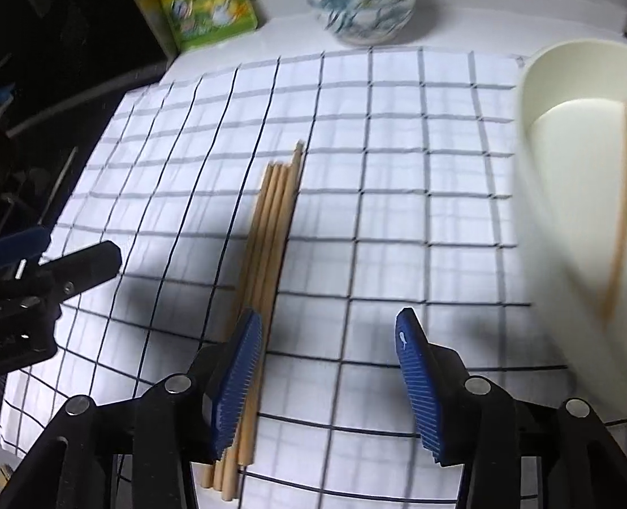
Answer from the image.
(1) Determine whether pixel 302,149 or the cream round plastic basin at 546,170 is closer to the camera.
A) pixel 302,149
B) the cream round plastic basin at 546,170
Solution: B
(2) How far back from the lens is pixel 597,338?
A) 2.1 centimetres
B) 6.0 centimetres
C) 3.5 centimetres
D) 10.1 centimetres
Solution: D
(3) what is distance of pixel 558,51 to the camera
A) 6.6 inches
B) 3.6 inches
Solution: A
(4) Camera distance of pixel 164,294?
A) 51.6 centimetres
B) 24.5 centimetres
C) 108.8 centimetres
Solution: B
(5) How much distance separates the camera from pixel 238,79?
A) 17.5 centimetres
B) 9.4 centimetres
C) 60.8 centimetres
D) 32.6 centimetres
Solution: D
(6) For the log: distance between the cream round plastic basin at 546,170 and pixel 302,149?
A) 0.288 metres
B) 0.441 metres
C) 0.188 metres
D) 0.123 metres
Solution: C
